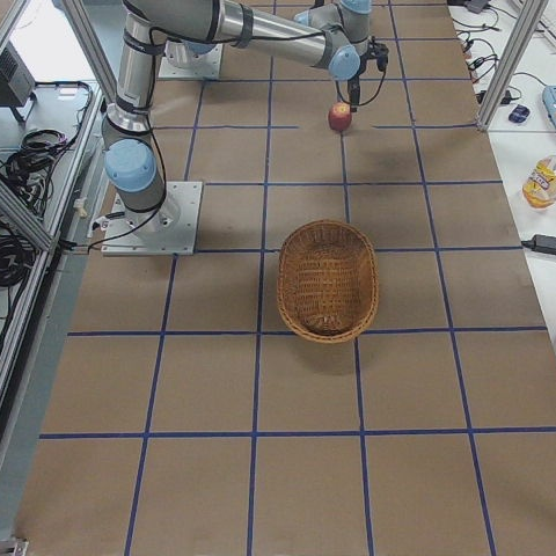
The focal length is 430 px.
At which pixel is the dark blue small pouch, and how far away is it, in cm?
(518, 116), 151.7 cm
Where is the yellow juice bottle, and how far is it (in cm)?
(551, 175), 124.8 cm
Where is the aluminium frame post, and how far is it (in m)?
(520, 42), 1.139 m
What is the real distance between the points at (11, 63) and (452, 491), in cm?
270.6
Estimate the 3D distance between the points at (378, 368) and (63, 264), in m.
1.751
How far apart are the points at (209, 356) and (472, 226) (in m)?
0.803
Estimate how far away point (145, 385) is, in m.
0.999
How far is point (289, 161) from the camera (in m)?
1.342
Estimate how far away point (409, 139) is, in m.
1.387
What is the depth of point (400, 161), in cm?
134.2
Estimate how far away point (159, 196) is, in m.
1.114
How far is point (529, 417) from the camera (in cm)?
95.5
